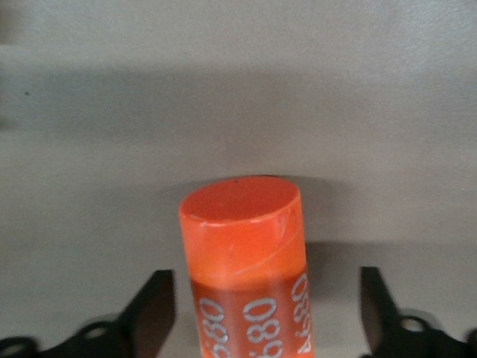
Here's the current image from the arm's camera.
The estimated depth of the orange cylinder at column 241, row 232 from the camera is 0.127 m.
To be in line with the orange cylinder at column 241, row 232, the fingertips should slide 0.006 m left.
